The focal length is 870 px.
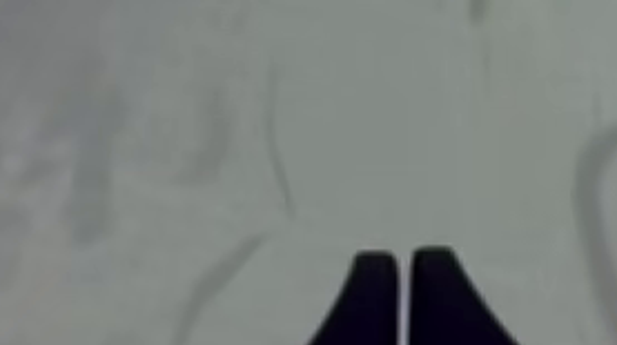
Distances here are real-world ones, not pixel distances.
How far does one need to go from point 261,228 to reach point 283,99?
0.079 m

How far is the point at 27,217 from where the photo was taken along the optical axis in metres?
0.342

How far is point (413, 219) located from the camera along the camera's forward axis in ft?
1.243

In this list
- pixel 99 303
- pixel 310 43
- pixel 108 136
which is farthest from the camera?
pixel 310 43

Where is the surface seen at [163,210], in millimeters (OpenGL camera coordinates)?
(-60, -16, -355)

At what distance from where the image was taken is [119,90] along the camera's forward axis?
0.395 m

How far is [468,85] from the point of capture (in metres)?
0.445

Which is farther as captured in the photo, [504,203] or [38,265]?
[504,203]

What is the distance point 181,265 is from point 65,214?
2.12 inches

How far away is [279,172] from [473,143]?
101mm

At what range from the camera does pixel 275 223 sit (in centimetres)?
36.0

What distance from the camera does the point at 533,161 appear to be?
41.8cm

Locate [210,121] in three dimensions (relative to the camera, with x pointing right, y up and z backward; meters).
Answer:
(-0.045, 0.023, -0.394)

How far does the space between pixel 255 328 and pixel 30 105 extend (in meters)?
0.149

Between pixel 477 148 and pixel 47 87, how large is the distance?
208 mm

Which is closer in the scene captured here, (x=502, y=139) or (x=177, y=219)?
(x=177, y=219)

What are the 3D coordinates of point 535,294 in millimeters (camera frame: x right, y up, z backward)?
(97, -54, -361)

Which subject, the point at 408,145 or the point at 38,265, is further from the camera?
the point at 408,145

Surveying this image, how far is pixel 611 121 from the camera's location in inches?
17.86

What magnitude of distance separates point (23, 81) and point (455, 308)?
1.062 feet

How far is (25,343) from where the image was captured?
0.306 m

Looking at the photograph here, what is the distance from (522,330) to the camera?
0.346 metres

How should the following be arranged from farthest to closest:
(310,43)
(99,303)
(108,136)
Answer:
(310,43), (108,136), (99,303)
